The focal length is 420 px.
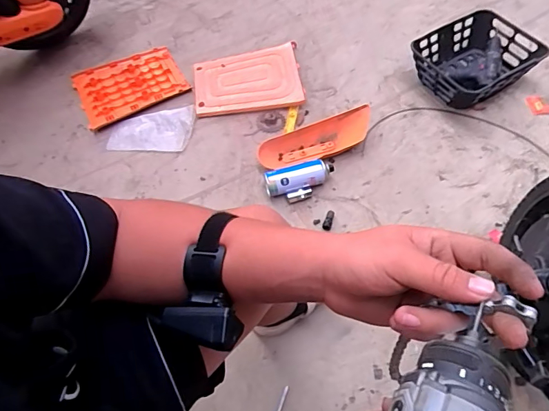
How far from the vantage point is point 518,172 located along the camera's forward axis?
3.848 ft

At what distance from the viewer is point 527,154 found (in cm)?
120.4

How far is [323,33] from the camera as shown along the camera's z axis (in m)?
1.54

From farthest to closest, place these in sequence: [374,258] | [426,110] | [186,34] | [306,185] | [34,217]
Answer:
[186,34], [426,110], [306,185], [34,217], [374,258]

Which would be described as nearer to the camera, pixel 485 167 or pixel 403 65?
pixel 485 167

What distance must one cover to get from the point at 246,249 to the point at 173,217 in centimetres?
8.2

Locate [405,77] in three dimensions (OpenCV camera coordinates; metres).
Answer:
(0.436, -0.424, 1.387)

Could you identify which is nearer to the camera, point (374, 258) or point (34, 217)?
point (374, 258)

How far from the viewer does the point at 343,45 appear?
1496 mm

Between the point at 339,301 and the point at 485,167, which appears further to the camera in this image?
the point at 485,167

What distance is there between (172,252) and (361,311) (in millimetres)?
176

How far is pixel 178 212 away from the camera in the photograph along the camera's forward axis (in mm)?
399

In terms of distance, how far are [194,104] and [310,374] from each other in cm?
87.1

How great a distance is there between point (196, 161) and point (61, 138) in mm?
439

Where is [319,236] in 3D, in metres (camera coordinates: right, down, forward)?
(0.037, 0.026, 0.341)

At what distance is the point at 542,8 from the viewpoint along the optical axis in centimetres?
158.0

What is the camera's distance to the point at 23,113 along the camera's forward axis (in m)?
1.33

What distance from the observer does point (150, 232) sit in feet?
1.29

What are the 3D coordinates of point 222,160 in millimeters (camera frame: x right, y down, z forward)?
(-154, -133, 1233)

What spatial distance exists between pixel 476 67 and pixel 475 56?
0.10m

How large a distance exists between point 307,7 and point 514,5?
78.9cm

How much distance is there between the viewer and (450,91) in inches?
51.13

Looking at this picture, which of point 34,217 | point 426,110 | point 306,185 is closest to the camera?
point 34,217
